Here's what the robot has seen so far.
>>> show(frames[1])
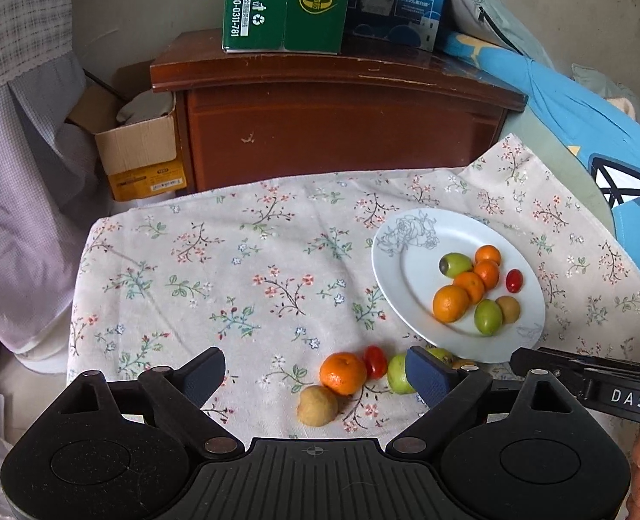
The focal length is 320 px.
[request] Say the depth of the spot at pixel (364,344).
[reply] The distance from the camera to the spot at pixel (364,344) is 25.6cm.
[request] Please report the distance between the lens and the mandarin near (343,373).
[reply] The mandarin near (343,373) lies at roughly 21.0cm from the camera.
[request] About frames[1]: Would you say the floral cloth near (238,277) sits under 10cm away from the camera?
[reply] No.
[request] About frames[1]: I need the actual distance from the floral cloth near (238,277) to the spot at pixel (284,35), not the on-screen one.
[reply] Measured point to point, the floral cloth near (238,277) and the spot at pixel (284,35) are 23.6cm apart.
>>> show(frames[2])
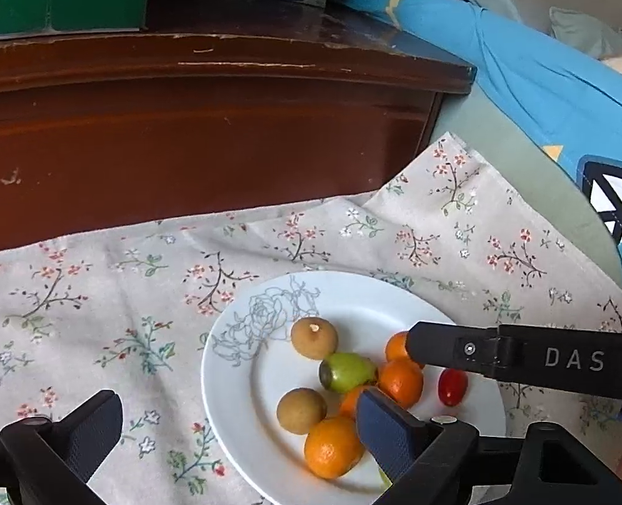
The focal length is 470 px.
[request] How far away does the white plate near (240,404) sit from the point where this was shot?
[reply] The range from the camera to the white plate near (240,404) is 25.2cm.
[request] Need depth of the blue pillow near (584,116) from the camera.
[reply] The distance between the lens and the blue pillow near (584,116) is 32.6cm.
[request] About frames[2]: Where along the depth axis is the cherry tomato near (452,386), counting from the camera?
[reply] Measured from the camera, the cherry tomato near (452,386) is 29.3cm away.
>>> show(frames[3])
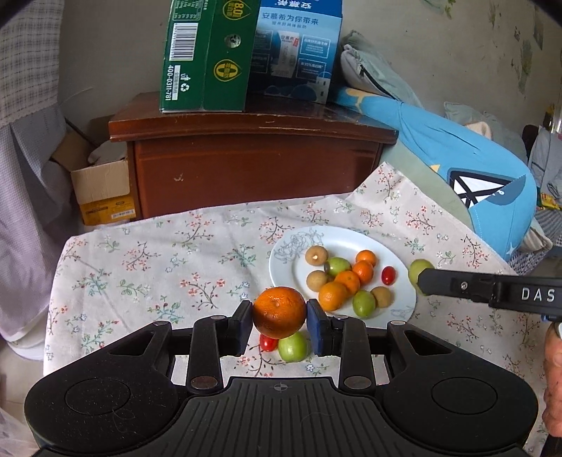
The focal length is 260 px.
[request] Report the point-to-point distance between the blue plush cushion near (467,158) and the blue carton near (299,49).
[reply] The 3D distance between the blue plush cushion near (467,158) and the blue carton near (299,49) comes to 42.7cm.
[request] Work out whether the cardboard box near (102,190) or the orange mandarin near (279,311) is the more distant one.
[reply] Of the cardboard box near (102,190) and the orange mandarin near (279,311), the more remote from the camera is the cardboard box.
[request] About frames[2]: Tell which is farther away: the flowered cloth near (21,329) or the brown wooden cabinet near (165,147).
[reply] From the camera's viewpoint, the farther of the flowered cloth near (21,329) and the brown wooden cabinet near (165,147) is the brown wooden cabinet.
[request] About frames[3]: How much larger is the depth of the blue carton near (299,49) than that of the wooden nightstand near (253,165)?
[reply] From the viewpoint, the blue carton near (299,49) is farther than the wooden nightstand near (253,165) by approximately 8.3cm.
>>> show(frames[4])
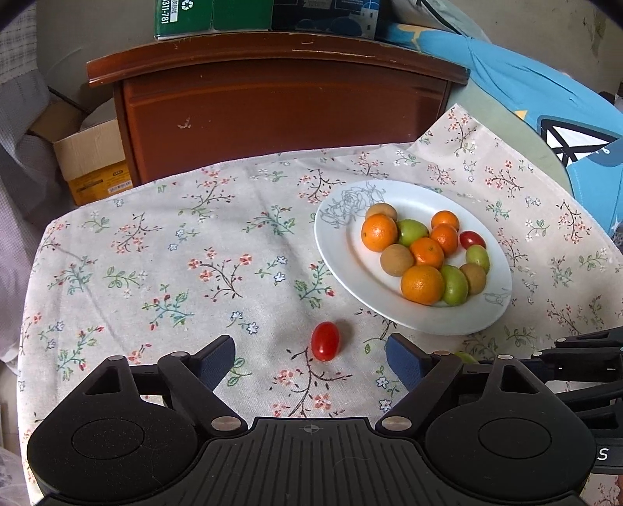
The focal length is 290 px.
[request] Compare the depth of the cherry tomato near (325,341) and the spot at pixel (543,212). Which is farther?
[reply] Comparing the spot at pixel (543,212) and the cherry tomato near (325,341), the more distant object is the spot at pixel (543,212).
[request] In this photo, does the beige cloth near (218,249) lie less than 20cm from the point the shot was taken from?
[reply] No.
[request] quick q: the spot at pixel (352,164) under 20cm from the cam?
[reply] No.
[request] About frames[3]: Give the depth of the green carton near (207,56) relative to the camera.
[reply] The camera is separated from the green carton near (207,56) by 25.8cm.
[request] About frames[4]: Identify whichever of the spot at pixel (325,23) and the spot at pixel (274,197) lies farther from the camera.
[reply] Of the spot at pixel (325,23) and the spot at pixel (274,197), the camera is farther from the spot at pixel (325,23).
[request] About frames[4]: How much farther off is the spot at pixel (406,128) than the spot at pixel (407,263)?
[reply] The spot at pixel (406,128) is farther from the camera than the spot at pixel (407,263) by 16.3cm.
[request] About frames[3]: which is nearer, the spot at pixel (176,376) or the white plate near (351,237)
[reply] Comparing how far the spot at pixel (176,376) and the white plate near (351,237) are from the camera, the nearer is the spot at pixel (176,376).
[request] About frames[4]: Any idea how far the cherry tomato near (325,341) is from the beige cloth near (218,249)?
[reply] The estimated distance from the beige cloth near (218,249) to the cherry tomato near (325,341) is 12.6cm.
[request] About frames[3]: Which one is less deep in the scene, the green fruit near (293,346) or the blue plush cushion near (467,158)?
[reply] Between the green fruit near (293,346) and the blue plush cushion near (467,158), the one that comes first in depth is the green fruit.
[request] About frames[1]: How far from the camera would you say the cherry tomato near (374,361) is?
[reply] The scene depth at the cherry tomato near (374,361) is 23.1cm.
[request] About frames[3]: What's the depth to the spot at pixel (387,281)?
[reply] The camera sees the spot at pixel (387,281) at a depth of 33.6cm.
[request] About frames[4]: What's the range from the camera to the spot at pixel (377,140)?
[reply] Relative to the camera, the spot at pixel (377,140) sits at a depth of 38.8cm.
